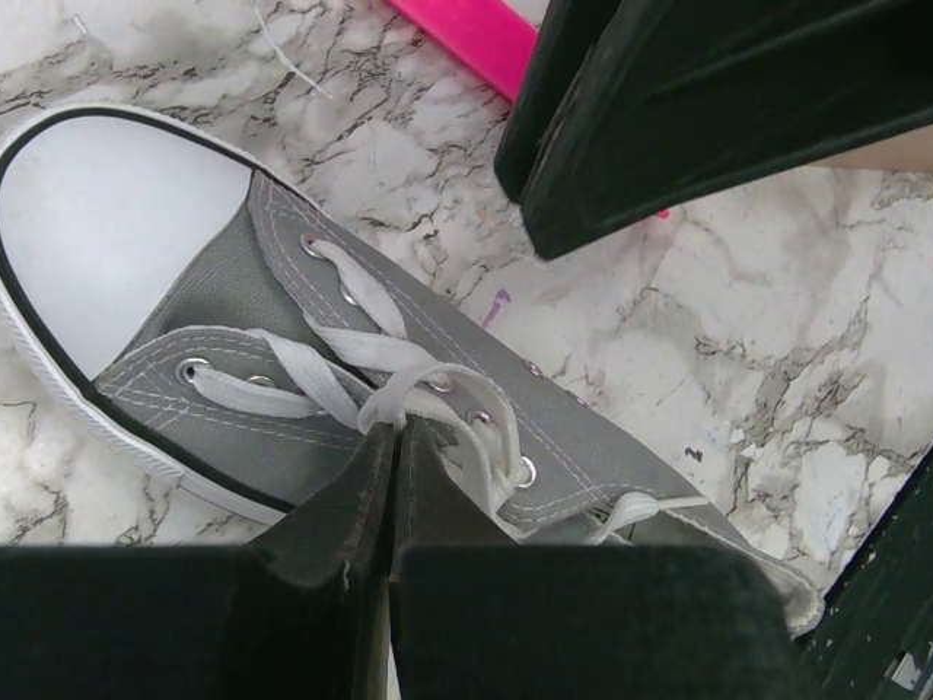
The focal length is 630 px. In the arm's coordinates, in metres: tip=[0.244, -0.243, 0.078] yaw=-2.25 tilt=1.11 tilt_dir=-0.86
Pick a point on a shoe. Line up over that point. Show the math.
Shoe: pixel (226, 331)
Going straight down, the gripper lands at: (339, 452)
Error right in the picture ≈ -0.041 m
Error up in the picture ≈ 0.026 m
Picture right, in the arm's axes = (cos(yaw), sin(yaw)) = (cos(-2.25), sin(-2.25)) = (-0.628, -0.778)
Picture up, in the arm's axes = (-sin(yaw), cos(yaw)) = (0.778, -0.628)
Move = error right * picture right + error up * picture up = -0.041 * (-0.628, -0.778) + 0.026 * (0.778, -0.628) = (0.046, 0.016) m
New position = tip + move = (0.244, -0.243) + (0.046, 0.016) = (0.290, -0.227) m
Length of the move = sqrt(0.046^2 + 0.016^2) = 0.049 m
Lined up to begin with (within 0.02 m)? 0.049 >= 0.02, so no
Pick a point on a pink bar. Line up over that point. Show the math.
Pink bar: pixel (478, 28)
Going straight down, the gripper lands at: (339, 452)
Error right in the picture ≈ 0.044 m
Error up in the picture ≈ 0.159 m
Picture right, in the arm's axes = (cos(yaw), sin(yaw)) = (cos(-2.25), sin(-2.25)) = (-0.628, -0.778)
Picture up, in the arm's axes = (-sin(yaw), cos(yaw)) = (0.778, -0.628)
Move = error right * picture right + error up * picture up = 0.044 * (-0.628, -0.778) + 0.159 * (0.778, -0.628) = (0.096, -0.134) m
New position = tip + move = (0.244, -0.243) + (0.096, -0.134) = (0.340, -0.377) m
Length of the move = sqrt(0.096^2 + (-0.134)^2) = 0.165 m
Lined up to begin with (within 0.02 m)? 0.165 >= 0.02, so no
